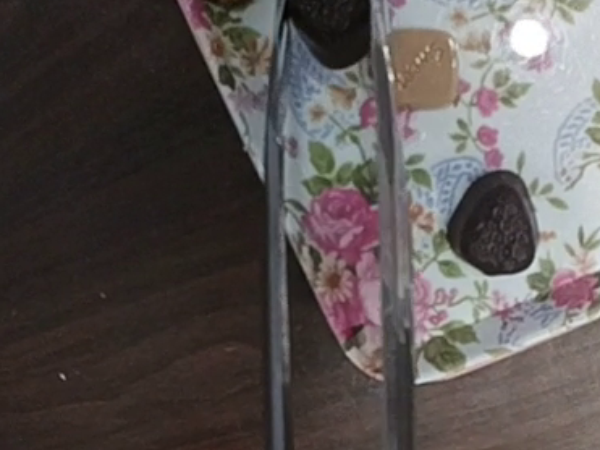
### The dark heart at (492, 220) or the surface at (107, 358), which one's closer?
dark heart at (492, 220)

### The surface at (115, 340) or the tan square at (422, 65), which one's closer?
tan square at (422, 65)

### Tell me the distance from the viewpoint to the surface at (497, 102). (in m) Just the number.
0.169

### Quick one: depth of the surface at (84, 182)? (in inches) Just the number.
8.7

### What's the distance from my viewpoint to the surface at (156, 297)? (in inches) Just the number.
8.6

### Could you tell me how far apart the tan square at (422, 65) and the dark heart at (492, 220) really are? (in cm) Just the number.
5.4

